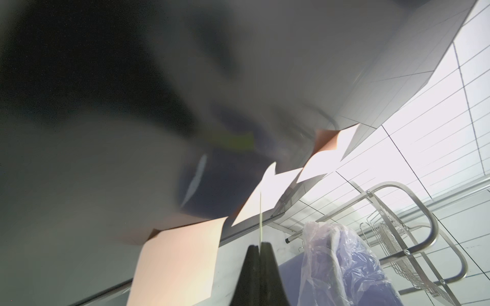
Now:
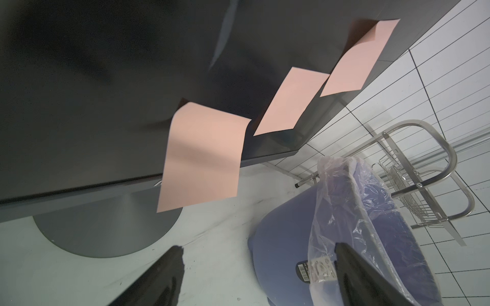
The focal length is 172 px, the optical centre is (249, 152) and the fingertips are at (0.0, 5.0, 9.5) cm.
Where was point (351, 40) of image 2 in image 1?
[316, 148]
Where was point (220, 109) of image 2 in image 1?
[193, 223]
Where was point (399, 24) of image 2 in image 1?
[359, 127]
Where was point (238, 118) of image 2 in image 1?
[213, 221]
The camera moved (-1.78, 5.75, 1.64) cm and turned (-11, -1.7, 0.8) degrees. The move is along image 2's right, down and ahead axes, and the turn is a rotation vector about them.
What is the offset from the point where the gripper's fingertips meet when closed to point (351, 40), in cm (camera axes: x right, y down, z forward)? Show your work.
In image 1: (316, 148)
Lens distortion: small, but non-square pixels can throw off triangulation
Depth by eye ≈ 15.9 cm
Right of the camera ≈ 9.4 cm
Down from the camera ≈ -9.7 cm
From the fingertips = (right, down, depth) - fingertips = (9.4, -9.7, 15.9) - (0.0, 5.0, 9.5) = (9.4, -14.7, 6.4) cm
Would the fingertips close on that exact spot? no
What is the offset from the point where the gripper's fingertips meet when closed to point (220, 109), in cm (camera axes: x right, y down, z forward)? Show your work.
In image 1: (193, 223)
Lens distortion: small, but non-square pixels can throw off triangulation
Depth by eye ≈ 13.1 cm
Right of the camera ≈ -2.2 cm
Down from the camera ≈ -3.1 cm
From the fingertips = (right, down, depth) - fingertips = (-2.2, -3.1, 13.1) - (0.0, 5.0, 9.5) = (-2.2, -8.1, 3.6) cm
Would the fingertips close on that exact spot? no
